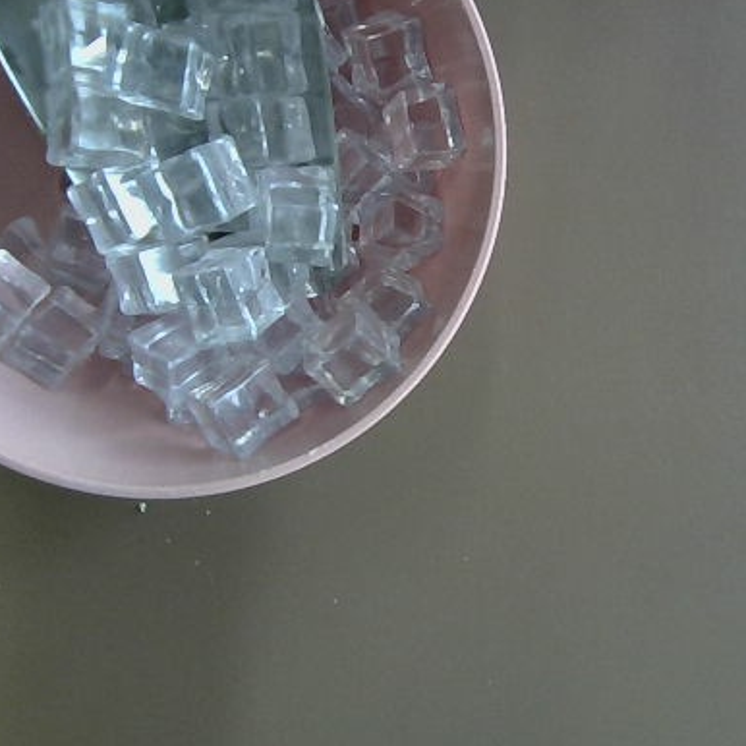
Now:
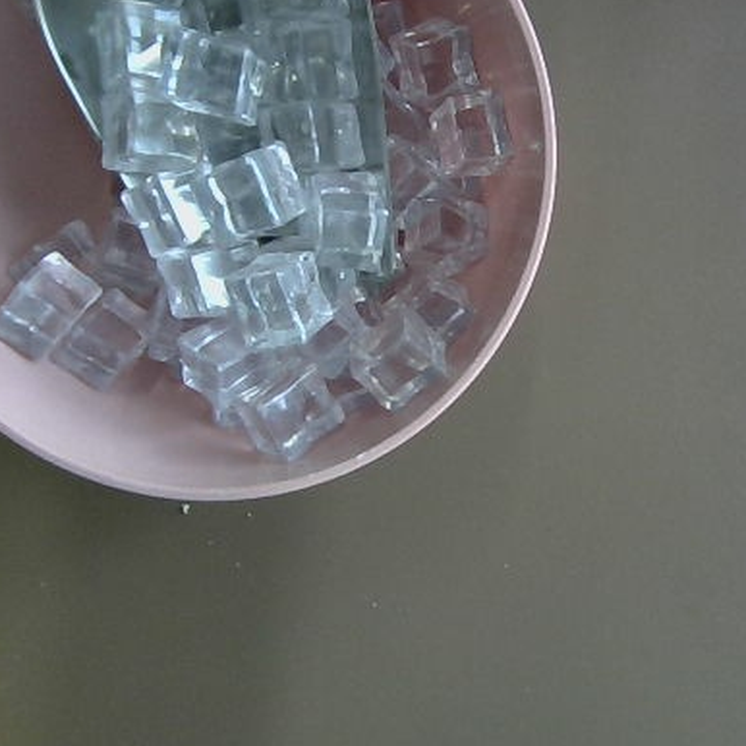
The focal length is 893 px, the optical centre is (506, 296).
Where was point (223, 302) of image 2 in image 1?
[172, 298]
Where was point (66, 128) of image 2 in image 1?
[13, 123]
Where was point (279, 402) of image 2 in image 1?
[231, 399]
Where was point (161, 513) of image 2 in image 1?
[118, 512]
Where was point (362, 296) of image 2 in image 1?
[314, 291]
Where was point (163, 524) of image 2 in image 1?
[120, 523]
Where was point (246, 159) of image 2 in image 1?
[192, 154]
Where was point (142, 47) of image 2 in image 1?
[86, 41]
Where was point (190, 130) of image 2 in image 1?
[136, 124]
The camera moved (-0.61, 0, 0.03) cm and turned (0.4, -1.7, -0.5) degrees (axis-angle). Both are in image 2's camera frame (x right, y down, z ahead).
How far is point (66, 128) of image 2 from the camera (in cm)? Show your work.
In image 1: (13, 123)
Lens distortion: small
Without the rotation = (13, 123) rotated by (-0.4, 1.7, 0.5) degrees = (49, 128)
Parallax in x = 49 - 66 = -17 px
Pixels from centre = 49 - 506 = -457 px
Depth = (focal length * move right - pixels from centre * move ahead) / parallax = (893 * (-0.61) - (-457) * 0.03) / (-17) = (-544.73 - (-13.71)) / (-17) = -531.02 / (-17) = 31.2 cm
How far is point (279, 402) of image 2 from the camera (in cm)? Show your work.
In image 1: (231, 399)
Lens distortion: small
Without the rotation = (231, 399) rotated by (-0.4, 1.7, 0.5) degrees = (259, 402)
Parallax in x = 259 - 279 = -20 px
Pixels from centre = 259 - 506 = -247 px
Depth = (focal length * move right - pixels from centre * move ahead) / parallax = (893 * (-0.61) - (-247) * 0.03) / (-20) = (-544.73 - (-7.41)) / (-20) = -537.32 / (-20) = 26.9 cm
